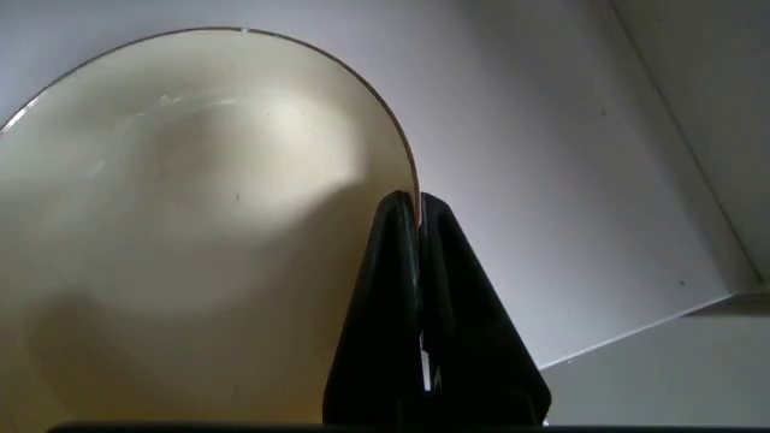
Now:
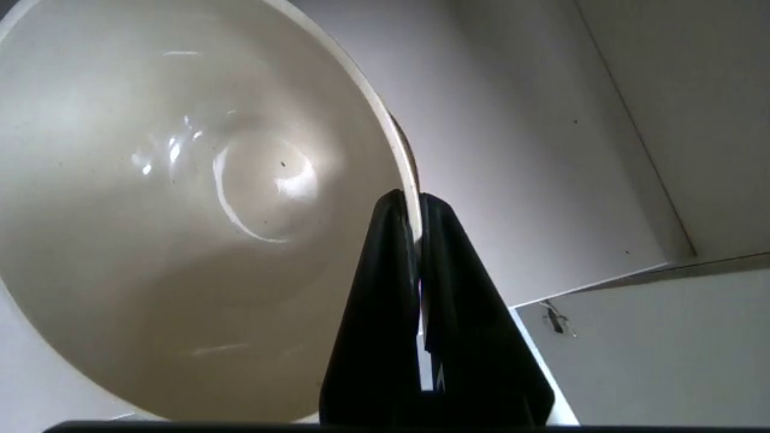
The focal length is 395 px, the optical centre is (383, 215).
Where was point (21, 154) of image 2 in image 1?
out of view
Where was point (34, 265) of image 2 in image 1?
out of view
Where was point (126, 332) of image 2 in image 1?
out of view
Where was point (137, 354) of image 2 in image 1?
out of view
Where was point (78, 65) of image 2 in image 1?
out of view
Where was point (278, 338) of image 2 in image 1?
out of view
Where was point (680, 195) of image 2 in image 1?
[744, 208]
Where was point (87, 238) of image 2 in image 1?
out of view
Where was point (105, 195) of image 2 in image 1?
out of view
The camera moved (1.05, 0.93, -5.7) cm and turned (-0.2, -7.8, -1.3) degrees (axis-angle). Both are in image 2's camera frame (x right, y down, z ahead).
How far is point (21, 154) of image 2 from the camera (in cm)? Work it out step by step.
In image 1: out of view, so can't triangulate
Depth by eye ≈ 13.1 cm
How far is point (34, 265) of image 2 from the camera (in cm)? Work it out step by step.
In image 1: out of view, so can't triangulate
Depth by eye ≈ 13.3 cm
